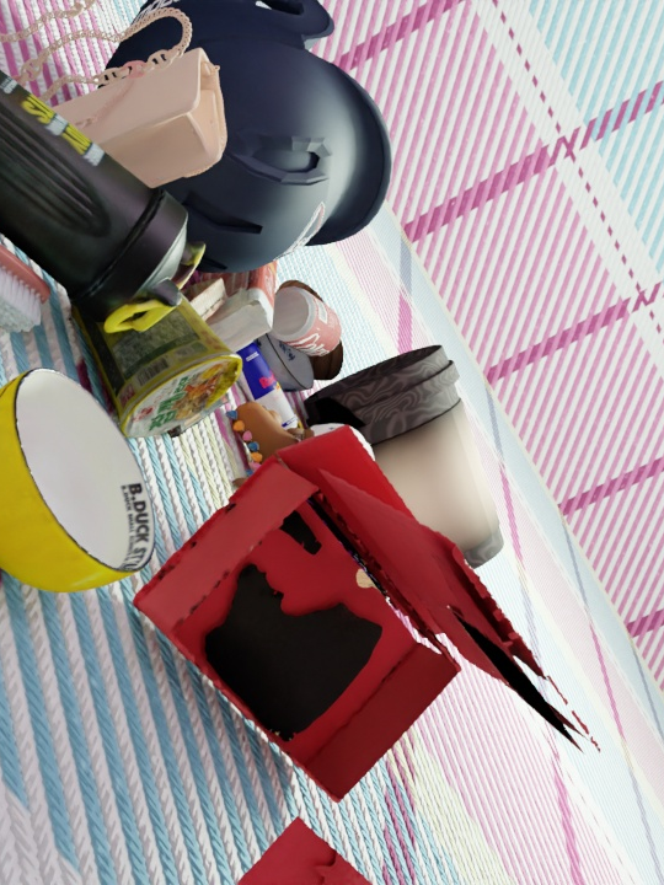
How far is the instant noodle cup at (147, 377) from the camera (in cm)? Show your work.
Edge pixels: (90, 361), (240, 361)
Physical span ~ 10.7 cm
Apparent span = 240 - 90 = 150 px
Focal length ~ 1130 px
Depth = focal length * physical span / apparent span = 1130 * 10.7 / 150 = 80.6 cm
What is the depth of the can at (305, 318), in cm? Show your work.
Edge pixels: (273, 305), (340, 341)
Physical span ~ 7.5 cm
Apparent span = sqrt((340 - 273)**2 + (341 - 305)**2) = 76 px
Depth = focal length * physical span / apparent span = 1130 * 7.5 / 76 = 111.5 cm
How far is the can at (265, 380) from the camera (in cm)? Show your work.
Edge pixels: (243, 347), (290, 429)
Physical span ~ 9.1 cm
Apparent span = sqrt((290 - 243)**2 + (429 - 347)**2) = 95 px
Depth = focal length * physical span / apparent span = 1130 * 9.1 / 95 = 108.2 cm
